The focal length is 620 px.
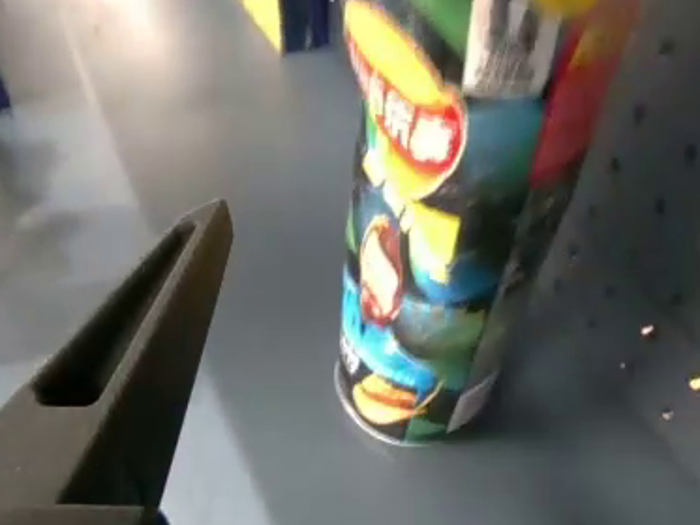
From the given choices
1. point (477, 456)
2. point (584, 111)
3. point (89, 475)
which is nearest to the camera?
point (89, 475)

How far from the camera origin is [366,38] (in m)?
0.138

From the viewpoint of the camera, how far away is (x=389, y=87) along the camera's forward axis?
0.140 m

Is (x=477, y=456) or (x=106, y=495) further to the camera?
(x=477, y=456)

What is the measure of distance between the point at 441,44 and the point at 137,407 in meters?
0.087

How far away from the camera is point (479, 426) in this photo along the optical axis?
26.5 centimetres

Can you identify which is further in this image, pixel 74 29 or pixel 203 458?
pixel 74 29

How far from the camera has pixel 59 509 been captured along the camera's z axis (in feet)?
0.219

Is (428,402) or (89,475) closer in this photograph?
(89,475)

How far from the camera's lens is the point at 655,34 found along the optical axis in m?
0.196

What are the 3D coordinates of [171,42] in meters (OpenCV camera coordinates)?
(-0.129, -0.163, 0.467)

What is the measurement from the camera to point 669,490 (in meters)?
0.243

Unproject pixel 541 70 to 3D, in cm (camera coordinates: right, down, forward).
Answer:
(4.0, -4.0, 12.1)

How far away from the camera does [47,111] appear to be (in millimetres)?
408

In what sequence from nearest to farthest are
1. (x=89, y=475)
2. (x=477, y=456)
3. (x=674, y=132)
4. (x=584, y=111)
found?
(x=89, y=475) < (x=584, y=111) < (x=674, y=132) < (x=477, y=456)

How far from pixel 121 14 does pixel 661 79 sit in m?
0.423

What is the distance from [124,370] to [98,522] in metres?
0.022

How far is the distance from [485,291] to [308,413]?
12.4 centimetres

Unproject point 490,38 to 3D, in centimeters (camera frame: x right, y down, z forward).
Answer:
(2.8, -4.4, 11.7)

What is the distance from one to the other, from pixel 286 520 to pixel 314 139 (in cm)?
24.0

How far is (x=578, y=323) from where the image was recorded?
281 millimetres

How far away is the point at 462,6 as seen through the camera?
115 mm

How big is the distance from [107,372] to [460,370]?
141 mm
